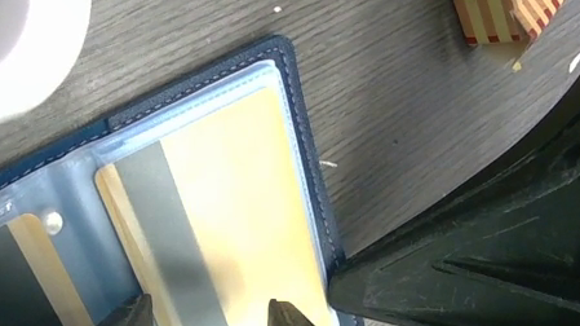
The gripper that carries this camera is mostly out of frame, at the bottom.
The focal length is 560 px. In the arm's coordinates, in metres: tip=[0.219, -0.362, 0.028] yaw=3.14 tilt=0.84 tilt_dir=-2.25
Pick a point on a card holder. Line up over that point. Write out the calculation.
Card holder: at (169, 205)
Going straight down, the gripper lands at: (186, 300)
Error right in the image ≈ -0.005 m
Error up in the image ≈ 0.028 m
Image right, in the arm's axes = (cos(yaw), sin(yaw)) = (cos(3.14), sin(3.14)) = (-1.000, 0.002)
Image up, in the arm's axes = (-sin(yaw), cos(yaw)) = (-0.002, -1.000)
Move = error right × image right + error up × image up = -0.005 × (-1.000, 0.002) + 0.028 × (-0.002, -1.000) = (0.005, -0.028) m
Goal = tip + move = (0.219, -0.362) + (0.005, -0.028) = (0.224, -0.390) m
Distance to move = √(0.005² + (-0.028)²) = 0.028 m
Lined up before moving (within 0.02 m)? 0.028 ≥ 0.02, so no
